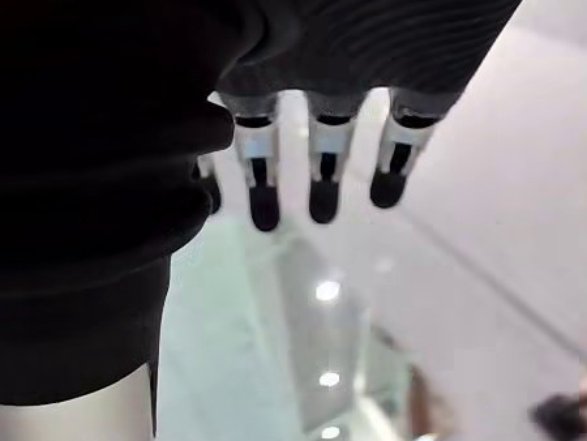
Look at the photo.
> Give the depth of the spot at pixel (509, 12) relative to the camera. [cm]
6.9 cm or so.
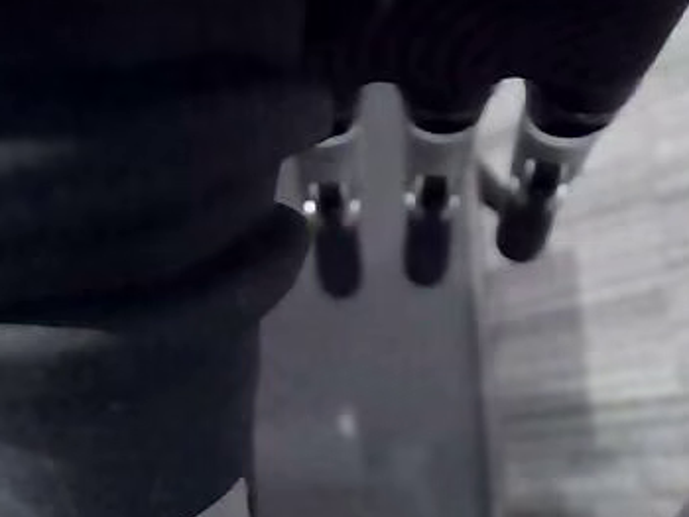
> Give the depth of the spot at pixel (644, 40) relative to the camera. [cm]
8.3 cm or so.
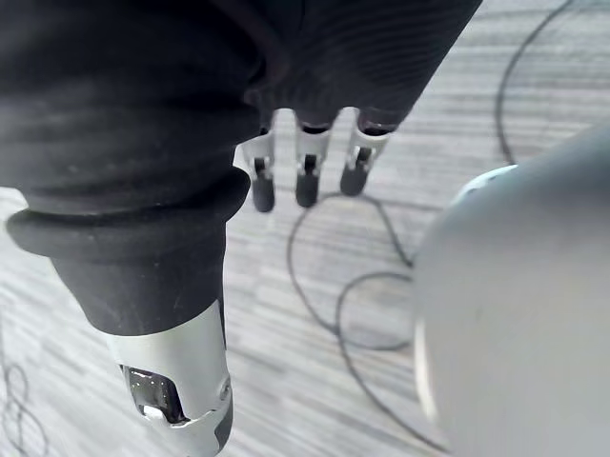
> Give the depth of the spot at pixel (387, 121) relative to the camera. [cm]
10.9 cm or so.
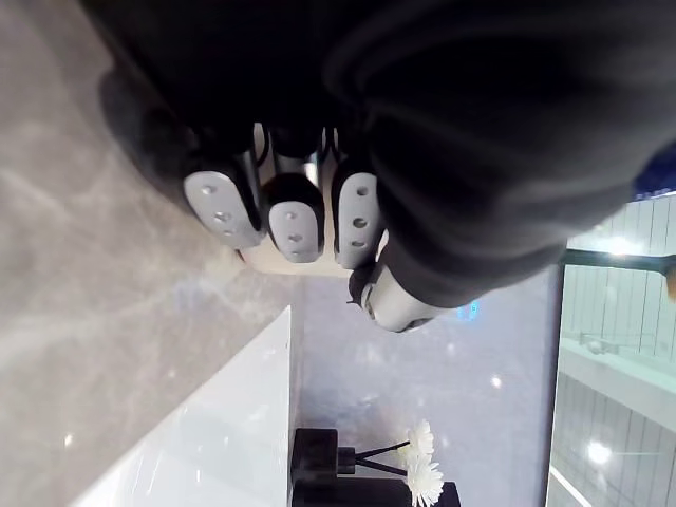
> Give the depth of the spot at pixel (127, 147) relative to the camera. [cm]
7.0 cm or so.
